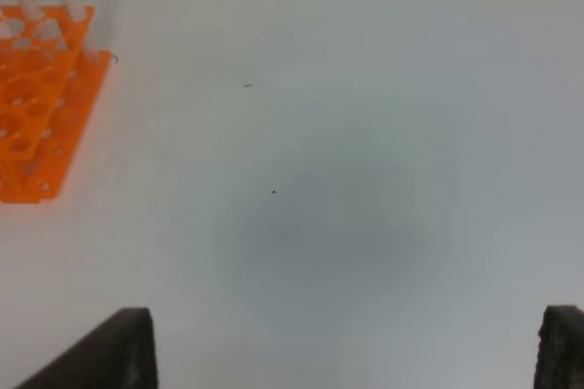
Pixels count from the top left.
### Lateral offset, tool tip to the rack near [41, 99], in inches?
Roughly 8.3in to the left for the rack near [41, 99].

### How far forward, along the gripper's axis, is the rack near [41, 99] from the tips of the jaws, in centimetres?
Around 34.8cm to go.

